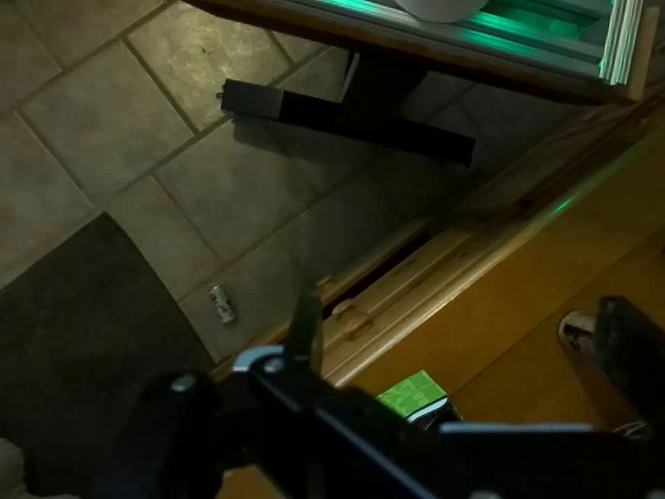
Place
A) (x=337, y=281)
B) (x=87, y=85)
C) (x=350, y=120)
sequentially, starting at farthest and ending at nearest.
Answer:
(x=87, y=85) > (x=337, y=281) > (x=350, y=120)

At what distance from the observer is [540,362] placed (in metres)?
0.52

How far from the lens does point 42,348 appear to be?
4.449ft

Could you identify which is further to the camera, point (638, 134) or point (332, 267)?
point (332, 267)

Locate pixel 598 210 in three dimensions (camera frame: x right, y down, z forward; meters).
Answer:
(0.282, -0.042, 0.523)

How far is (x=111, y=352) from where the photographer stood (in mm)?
1370

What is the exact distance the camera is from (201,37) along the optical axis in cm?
135.7

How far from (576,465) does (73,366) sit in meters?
1.49

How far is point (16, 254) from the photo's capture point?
1347mm

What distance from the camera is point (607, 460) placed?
0.09 meters

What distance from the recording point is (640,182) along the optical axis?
20.71 inches

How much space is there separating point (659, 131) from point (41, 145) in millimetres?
1363

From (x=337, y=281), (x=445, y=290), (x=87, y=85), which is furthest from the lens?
(x=87, y=85)

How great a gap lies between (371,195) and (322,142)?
197 mm

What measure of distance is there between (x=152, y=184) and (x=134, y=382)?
1.722 ft

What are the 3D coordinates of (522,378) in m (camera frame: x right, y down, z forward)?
(0.199, 0.135, 0.520)

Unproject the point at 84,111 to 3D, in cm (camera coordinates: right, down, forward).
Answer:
(-63.2, -35.3, 134.3)

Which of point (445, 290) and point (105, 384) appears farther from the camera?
point (105, 384)

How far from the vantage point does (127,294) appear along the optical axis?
1370 mm

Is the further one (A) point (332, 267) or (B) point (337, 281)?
(A) point (332, 267)

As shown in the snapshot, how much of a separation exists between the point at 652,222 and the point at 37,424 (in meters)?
1.46

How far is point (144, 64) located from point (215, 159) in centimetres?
29.5

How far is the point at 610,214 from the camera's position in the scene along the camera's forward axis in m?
0.52
